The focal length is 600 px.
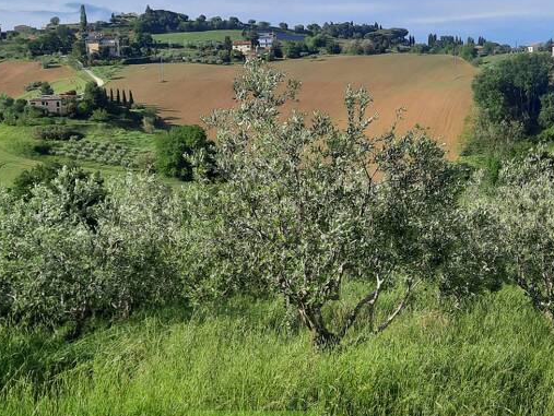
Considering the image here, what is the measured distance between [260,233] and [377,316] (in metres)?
6.11

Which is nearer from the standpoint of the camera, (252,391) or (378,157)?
(252,391)

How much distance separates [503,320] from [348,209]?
5.45 metres

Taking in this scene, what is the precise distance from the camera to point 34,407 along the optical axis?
7.49 meters

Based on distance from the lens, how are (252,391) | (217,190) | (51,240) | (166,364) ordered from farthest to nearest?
(51,240) → (217,190) → (166,364) → (252,391)

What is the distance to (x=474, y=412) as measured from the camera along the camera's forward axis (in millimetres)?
7677

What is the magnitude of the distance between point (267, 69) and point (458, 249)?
509cm

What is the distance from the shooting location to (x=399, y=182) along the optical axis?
10.8 m

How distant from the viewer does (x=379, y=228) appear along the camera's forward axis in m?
10.5

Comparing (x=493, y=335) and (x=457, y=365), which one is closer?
(x=457, y=365)

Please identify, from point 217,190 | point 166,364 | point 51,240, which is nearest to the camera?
point 166,364

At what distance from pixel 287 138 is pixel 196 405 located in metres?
5.03

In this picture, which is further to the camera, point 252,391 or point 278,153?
point 278,153

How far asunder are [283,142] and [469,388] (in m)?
5.04

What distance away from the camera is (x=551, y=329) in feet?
41.2

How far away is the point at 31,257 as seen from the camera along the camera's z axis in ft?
50.1

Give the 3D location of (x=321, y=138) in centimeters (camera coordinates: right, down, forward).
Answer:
(82, -128, 1095)

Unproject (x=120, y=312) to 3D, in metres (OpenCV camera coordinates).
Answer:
(-4.26, 2.86, 16.85)

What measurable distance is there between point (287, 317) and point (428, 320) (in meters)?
3.66

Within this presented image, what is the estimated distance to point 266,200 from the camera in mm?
10507

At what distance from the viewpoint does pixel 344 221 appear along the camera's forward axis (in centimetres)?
974

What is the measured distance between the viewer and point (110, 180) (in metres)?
20.5

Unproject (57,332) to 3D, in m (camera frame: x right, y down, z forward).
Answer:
(-4.96, 2.81, 14.04)
